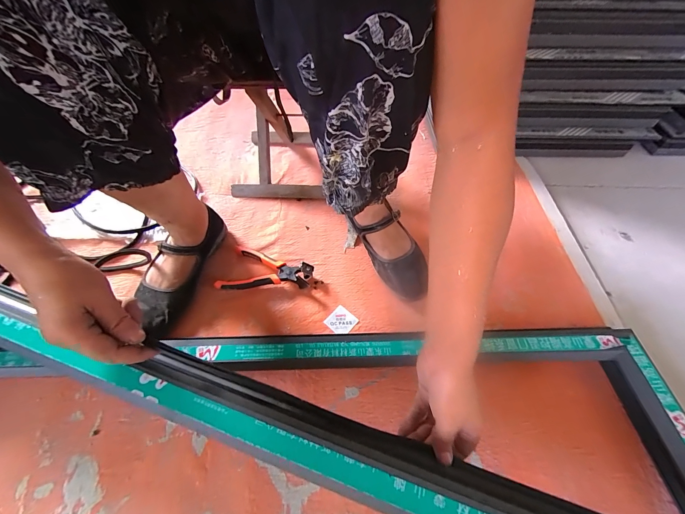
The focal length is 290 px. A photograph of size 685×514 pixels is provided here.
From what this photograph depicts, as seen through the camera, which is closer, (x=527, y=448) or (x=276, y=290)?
(x=527, y=448)

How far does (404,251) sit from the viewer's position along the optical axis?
0.533 m

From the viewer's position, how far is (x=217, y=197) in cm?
66.9

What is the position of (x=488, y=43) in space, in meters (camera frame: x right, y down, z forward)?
(0.102, -0.149, 0.205)

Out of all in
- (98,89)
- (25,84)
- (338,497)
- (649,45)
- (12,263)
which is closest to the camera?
(25,84)

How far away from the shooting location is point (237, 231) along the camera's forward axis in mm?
615

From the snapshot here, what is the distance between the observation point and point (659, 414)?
0.363 meters

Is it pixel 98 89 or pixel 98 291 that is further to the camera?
pixel 98 291

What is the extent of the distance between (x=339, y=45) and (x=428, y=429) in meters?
0.391

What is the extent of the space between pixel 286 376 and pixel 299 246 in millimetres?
250

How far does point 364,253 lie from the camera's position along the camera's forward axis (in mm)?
578

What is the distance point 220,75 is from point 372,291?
0.401 meters

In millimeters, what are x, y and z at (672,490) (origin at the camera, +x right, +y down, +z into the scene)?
(411, 292, 366)

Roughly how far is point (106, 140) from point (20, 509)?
452 millimetres

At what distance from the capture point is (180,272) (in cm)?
49.2

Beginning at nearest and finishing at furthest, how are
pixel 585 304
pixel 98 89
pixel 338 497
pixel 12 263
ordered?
pixel 98 89 → pixel 12 263 → pixel 338 497 → pixel 585 304

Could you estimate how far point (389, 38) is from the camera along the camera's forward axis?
183mm

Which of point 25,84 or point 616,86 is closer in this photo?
point 25,84

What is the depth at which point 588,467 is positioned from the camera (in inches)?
14.91

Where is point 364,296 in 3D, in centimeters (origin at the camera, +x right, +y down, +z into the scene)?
(4.0, 7.1, 52.1)

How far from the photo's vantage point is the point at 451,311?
30.1 cm

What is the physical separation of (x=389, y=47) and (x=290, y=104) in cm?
85.2

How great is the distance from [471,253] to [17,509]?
1.979ft
